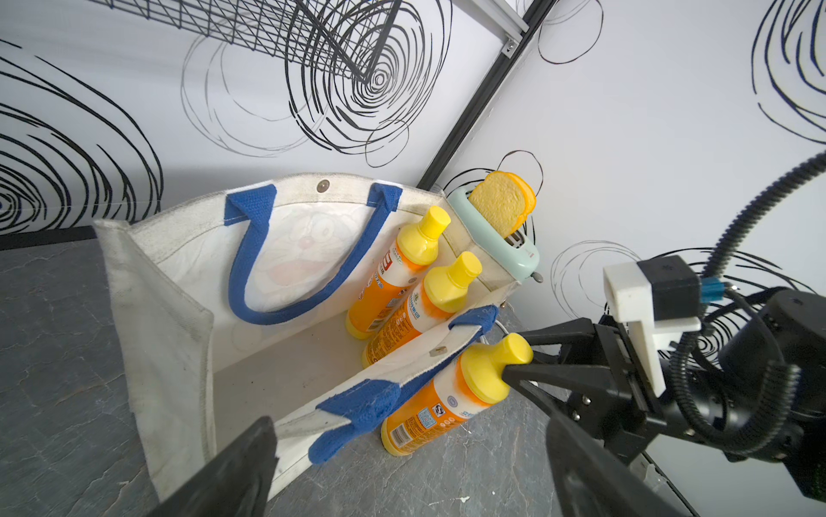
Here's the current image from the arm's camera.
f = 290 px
To come in line with the gripper, the bag at (239, 275) has to travel across the image to the right.
Shifting the orange bottle at (437, 298) onto where the yellow squat bottle at (466, 388) is means going, along the camera's axes, 23 mm right, 73 mm down and 40 mm back.
In image terms, the vertical direction the bag at (239, 275) must move to reach the yellow squat bottle at (466, 388) is down.
